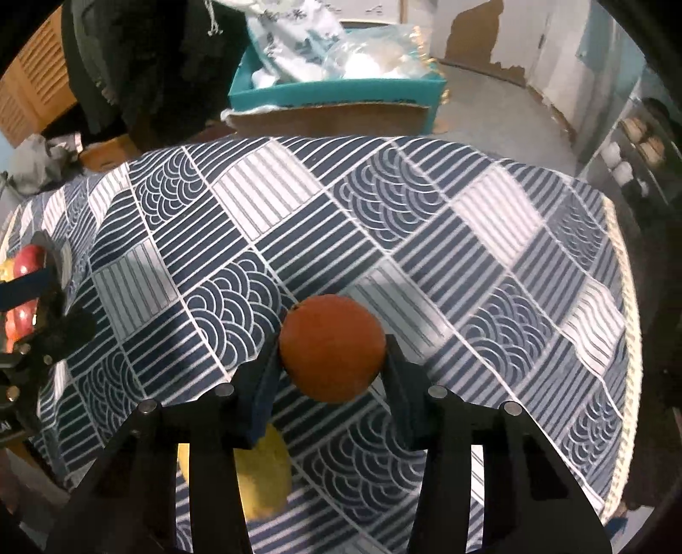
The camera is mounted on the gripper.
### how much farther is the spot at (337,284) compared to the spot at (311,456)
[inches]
2

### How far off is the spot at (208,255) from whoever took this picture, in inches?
8

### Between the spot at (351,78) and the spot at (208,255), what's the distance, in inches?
14

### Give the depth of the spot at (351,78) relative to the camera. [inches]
13

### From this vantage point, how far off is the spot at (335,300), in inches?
4

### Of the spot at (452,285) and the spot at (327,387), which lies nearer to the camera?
spot at (327,387)

